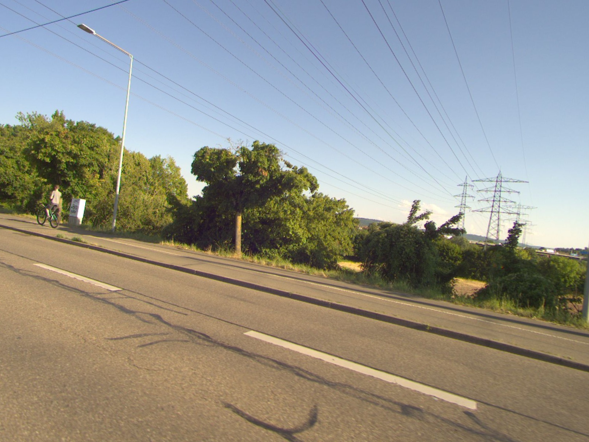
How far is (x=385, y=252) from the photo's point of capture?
14.5 meters

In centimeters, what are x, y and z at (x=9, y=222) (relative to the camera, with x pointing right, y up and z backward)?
(-1379, -6, -1689)

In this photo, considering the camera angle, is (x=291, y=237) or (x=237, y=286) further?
(x=291, y=237)

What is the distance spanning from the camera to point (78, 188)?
66.5ft

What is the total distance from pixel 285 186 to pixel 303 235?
2801mm

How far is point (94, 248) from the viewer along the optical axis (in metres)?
12.1

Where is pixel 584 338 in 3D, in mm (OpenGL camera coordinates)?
(5888, -2304, -7648)

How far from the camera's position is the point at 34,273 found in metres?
7.08

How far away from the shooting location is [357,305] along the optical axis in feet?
26.3

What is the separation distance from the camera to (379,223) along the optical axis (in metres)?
15.8

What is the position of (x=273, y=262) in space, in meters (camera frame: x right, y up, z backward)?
(-0.75, -1.42, -12.73)

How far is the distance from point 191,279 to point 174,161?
5119 centimetres

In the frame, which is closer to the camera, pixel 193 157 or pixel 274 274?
pixel 274 274

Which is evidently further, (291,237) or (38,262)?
(291,237)

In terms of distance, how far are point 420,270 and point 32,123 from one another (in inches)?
1141

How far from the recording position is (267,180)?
44.8ft

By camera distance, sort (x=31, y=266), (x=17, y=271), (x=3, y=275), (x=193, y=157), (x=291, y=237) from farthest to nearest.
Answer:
(x=291, y=237), (x=193, y=157), (x=31, y=266), (x=17, y=271), (x=3, y=275)

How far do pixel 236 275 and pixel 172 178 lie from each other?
4877 centimetres

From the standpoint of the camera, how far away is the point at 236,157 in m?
12.6

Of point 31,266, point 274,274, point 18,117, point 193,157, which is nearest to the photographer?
point 31,266

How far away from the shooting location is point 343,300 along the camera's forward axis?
846 cm

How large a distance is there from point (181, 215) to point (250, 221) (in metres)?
3.86

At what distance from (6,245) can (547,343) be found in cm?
1372
